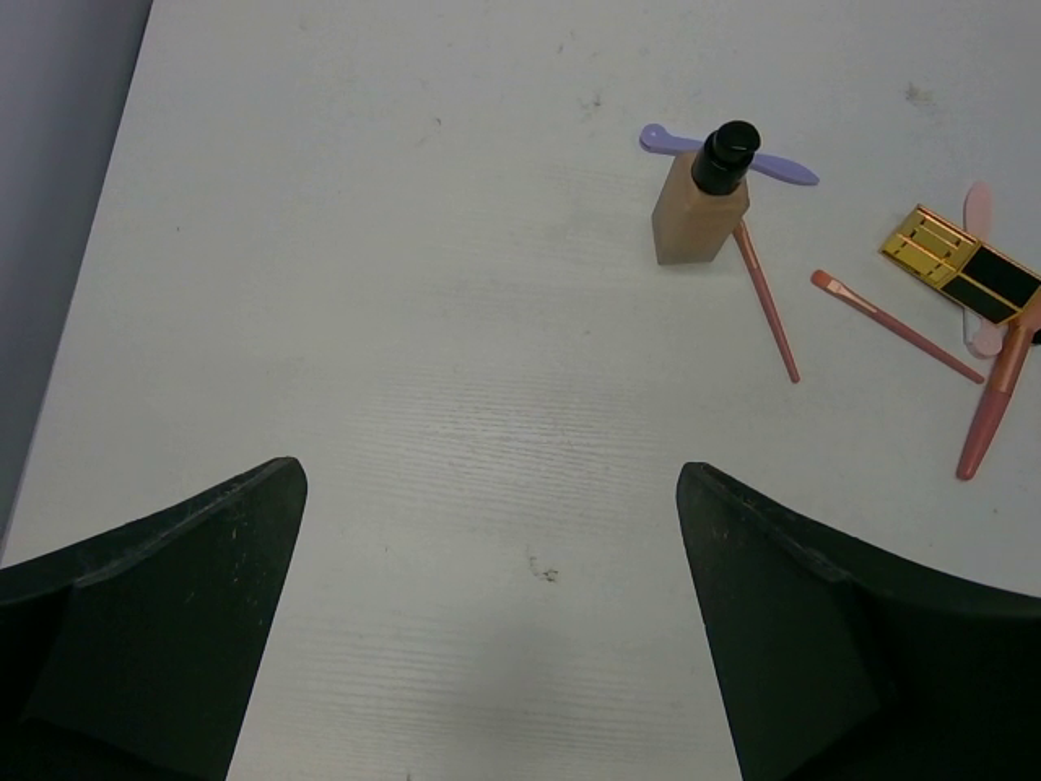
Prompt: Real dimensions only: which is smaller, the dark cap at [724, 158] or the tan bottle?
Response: the dark cap

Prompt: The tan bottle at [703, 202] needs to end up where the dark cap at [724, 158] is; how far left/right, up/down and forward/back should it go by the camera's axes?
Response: right 0.1 cm, up 1.1 cm and back 2.5 cm

